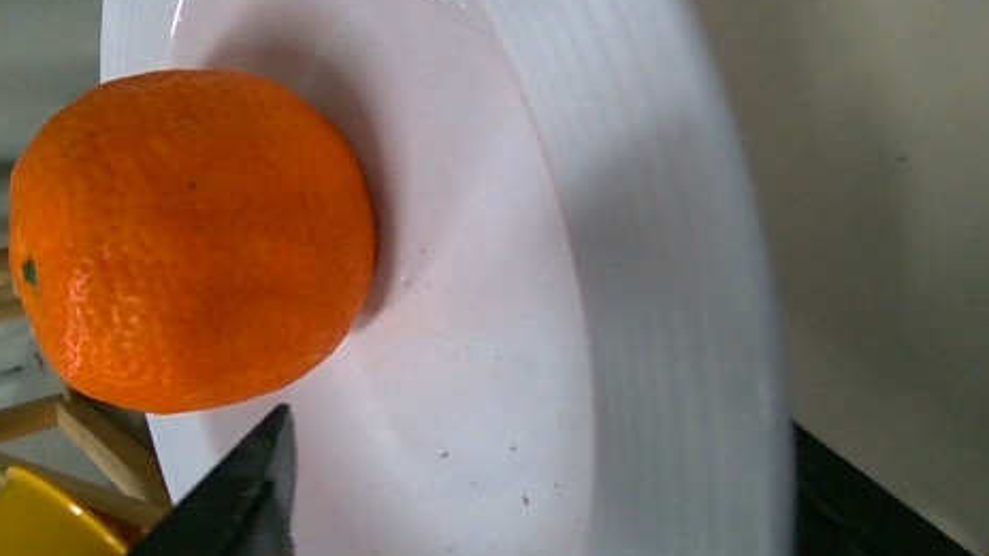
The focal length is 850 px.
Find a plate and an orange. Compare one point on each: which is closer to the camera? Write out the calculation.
Plate: pixel (606, 141), depth ≈ 9.3 cm
Orange: pixel (190, 237), depth ≈ 14.5 cm
Depths: 9.3 < 14.5
Answer: plate
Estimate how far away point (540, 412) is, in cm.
14.2
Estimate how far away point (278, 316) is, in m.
0.156
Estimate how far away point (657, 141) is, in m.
0.087
